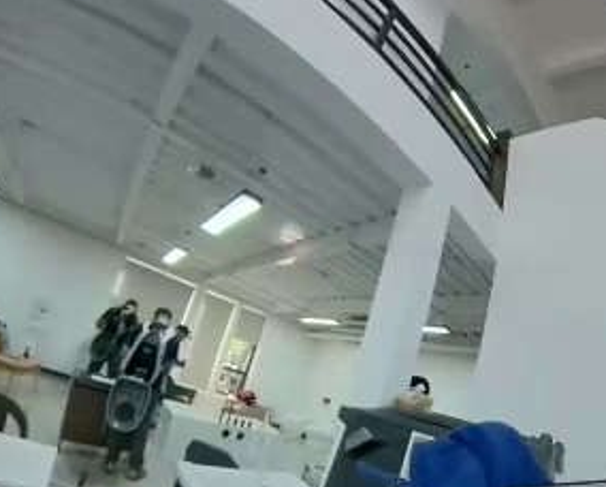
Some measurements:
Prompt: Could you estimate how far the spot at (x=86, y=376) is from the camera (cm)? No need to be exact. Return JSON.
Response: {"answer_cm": 253}

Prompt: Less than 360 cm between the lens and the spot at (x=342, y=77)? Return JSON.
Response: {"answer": true}

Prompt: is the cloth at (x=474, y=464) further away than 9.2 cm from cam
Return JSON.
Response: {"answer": true}

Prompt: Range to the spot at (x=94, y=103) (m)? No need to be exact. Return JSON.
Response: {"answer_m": 2.55}

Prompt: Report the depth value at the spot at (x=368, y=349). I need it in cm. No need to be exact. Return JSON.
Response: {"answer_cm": 164}

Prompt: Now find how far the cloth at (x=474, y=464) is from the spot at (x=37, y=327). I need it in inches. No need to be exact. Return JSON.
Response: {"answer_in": 231}

